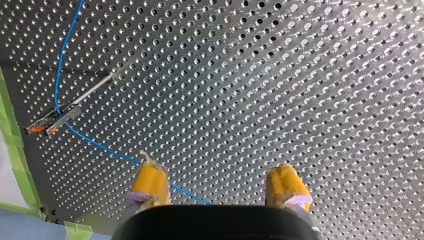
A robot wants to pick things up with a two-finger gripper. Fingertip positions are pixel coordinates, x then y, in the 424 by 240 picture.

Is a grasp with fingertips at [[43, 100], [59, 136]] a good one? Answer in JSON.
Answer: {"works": true}

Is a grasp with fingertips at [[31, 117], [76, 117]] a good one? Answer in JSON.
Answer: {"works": true}

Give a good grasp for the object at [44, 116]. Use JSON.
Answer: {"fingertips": [[48, 106], [59, 131]]}

